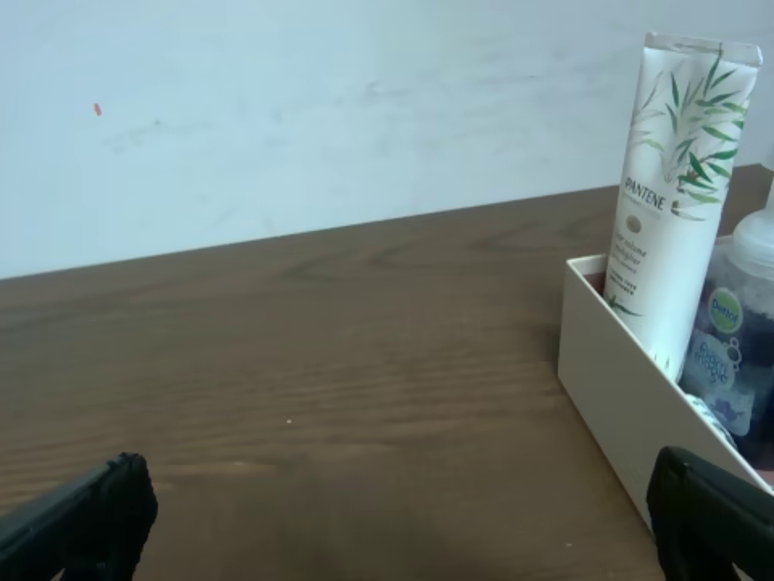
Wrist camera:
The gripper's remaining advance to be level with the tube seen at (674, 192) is 16 centimeters.
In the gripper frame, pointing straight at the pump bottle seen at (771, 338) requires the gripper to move down.
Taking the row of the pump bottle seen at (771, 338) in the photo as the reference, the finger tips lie below it.
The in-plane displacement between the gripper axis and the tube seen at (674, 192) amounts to 13 centimeters to the right and 1 centimeter up.
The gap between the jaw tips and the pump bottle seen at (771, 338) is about 24 centimeters.
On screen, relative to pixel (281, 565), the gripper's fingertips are higher.
